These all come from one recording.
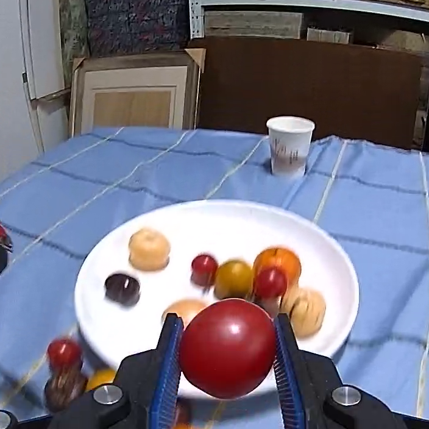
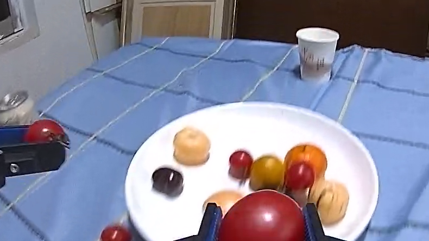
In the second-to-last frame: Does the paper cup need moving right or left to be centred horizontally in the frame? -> left
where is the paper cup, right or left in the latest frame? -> right
